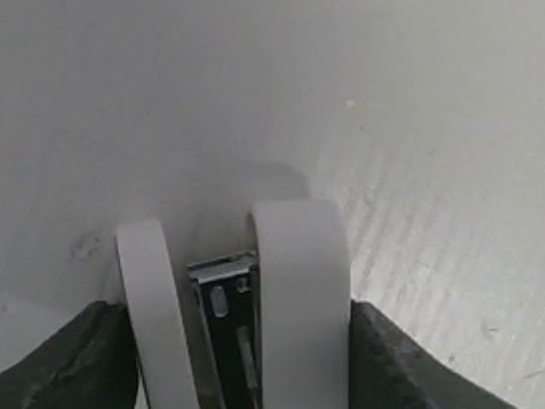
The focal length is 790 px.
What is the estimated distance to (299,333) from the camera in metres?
0.126

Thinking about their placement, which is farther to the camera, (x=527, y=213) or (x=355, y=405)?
(x=527, y=213)

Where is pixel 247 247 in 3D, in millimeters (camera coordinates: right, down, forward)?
(-5, 8, 148)

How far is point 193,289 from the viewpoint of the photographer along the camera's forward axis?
143 mm

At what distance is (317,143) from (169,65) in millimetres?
31

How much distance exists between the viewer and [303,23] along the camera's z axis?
0.471 feet

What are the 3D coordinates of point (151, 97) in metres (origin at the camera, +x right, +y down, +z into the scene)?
(-0.022, -0.019, 0.141)

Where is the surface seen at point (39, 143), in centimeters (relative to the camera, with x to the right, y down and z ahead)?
(-4.2, -1.1, 13.9)

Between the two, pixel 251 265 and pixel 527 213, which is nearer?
pixel 251 265

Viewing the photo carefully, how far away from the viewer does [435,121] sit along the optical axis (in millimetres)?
152

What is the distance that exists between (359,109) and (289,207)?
0.026 metres

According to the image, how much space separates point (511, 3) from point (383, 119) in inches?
1.27

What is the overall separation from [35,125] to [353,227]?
62 millimetres

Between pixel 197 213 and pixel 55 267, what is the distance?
28 millimetres

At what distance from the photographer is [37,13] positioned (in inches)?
5.32

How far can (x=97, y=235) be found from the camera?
0.474 feet

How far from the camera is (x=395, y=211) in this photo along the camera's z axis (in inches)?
6.06

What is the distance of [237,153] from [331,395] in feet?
0.155

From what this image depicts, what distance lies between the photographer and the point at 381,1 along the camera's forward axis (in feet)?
0.477

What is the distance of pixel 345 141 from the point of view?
0.149m
